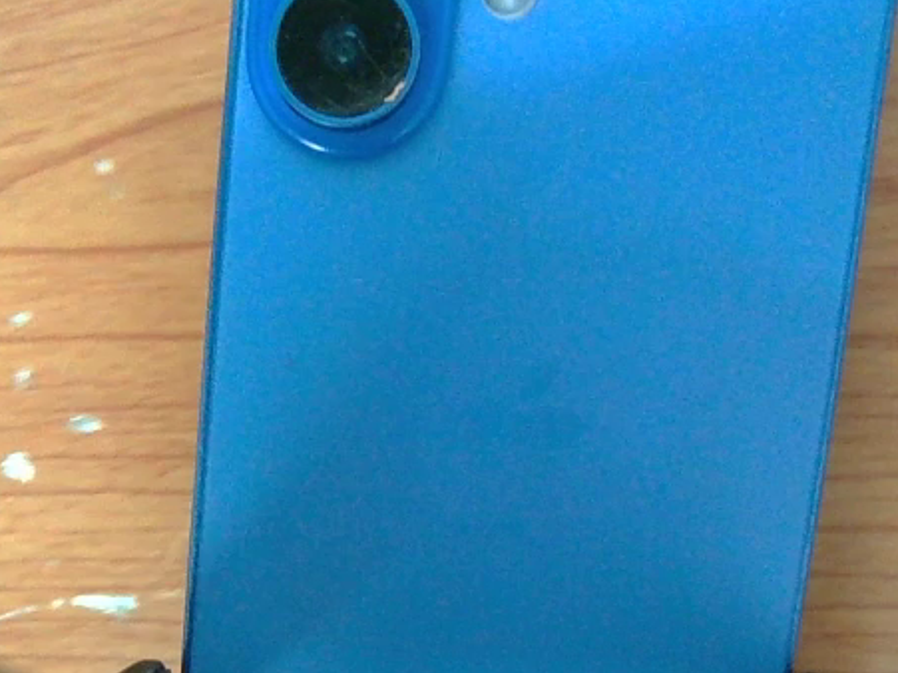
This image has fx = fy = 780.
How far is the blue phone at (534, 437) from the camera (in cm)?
8.7
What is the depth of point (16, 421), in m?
0.117
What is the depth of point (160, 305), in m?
0.110
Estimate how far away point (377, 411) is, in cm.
8.5
